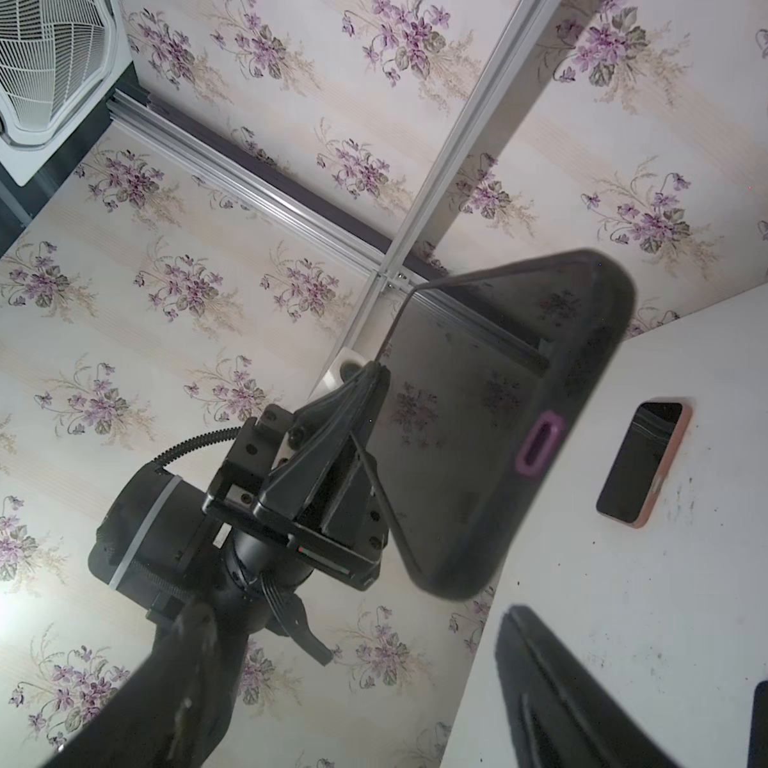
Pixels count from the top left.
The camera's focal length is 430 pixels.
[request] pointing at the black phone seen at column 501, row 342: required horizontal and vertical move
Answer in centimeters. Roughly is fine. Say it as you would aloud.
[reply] Four centimetres to the right, five centimetres up.
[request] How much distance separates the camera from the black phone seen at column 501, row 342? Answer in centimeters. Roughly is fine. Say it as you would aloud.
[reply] Ten centimetres.
